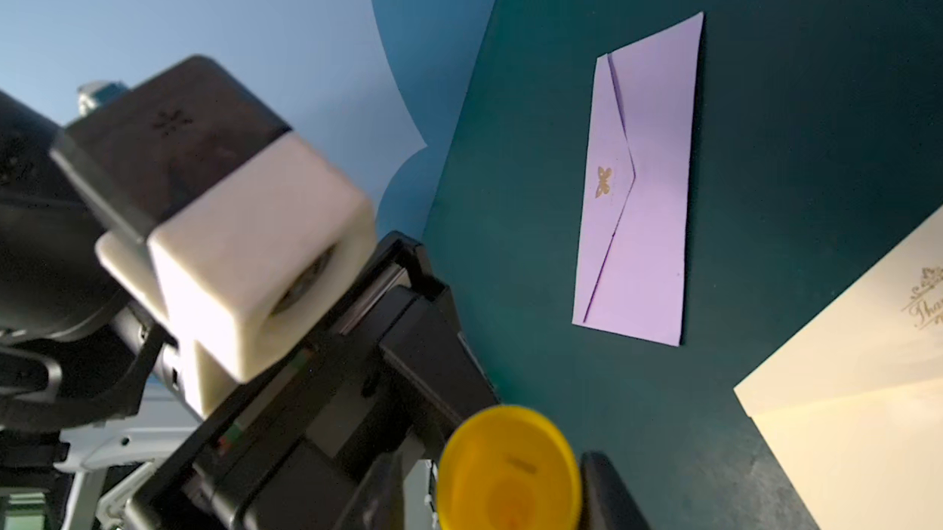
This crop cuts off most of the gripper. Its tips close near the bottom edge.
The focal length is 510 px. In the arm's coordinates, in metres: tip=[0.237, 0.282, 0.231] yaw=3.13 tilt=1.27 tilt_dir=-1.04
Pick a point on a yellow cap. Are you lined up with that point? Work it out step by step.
Yellow cap: pixel (507, 500)
Where the gripper would land if lowered vertically: (502, 491)
Offset right in the picture ≈ 0.005 m
Offset up in the picture ≈ -0.002 m
Picture right, in the arm's axes = (cos(yaw), sin(yaw)) = (cos(3.13), sin(3.13)) = (-1.000, 0.012)
Picture up, in the arm's axes = (-sin(yaw), cos(yaw)) = (-0.012, -1.000)
Move = offset right × picture right + offset up × picture up = 0.005 × (-1.000, 0.012) + (-0.002) × (-0.012, -1.000) = (-0.005, 0.002) m
Goal = tip + move = (0.237, 0.282) + (-0.005, 0.002) = (0.232, 0.284) m
Distance to move = √((-0.005)² + 0.002²) = 0.005 m
Lined up (within 0.02 m)? 0.005 < 0.02, so yes
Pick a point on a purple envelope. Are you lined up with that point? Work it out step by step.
Purple envelope: pixel (638, 150)
Where the gripper would land if lowered vertically: (502, 491)
Offset right in the picture ≈ -0.130 m (measured parallel to the ground, though from here the point appears right of the landing spot)
Offset up in the picture ≈ 0.219 m
Picture right, in the arm's axes = (cos(yaw), sin(yaw)) = (cos(3.13), sin(3.13)) = (-1.000, 0.012)
Picture up, in the arm's axes = (-sin(yaw), cos(yaw)) = (-0.012, -1.000)
Move = offset right × picture right + offset up × picture up = -0.130 × (-1.000, 0.012) + 0.219 × (-0.012, -1.000) = (0.127, -0.221) m
Goal = tip + move = (0.237, 0.282) + (0.127, -0.221) = (0.364, 0.061) m
Distance to move = √(0.127² + (-0.221)²) = 0.255 m
Lined up (within 0.02 m)? 0.255 ≥ 0.02, so no
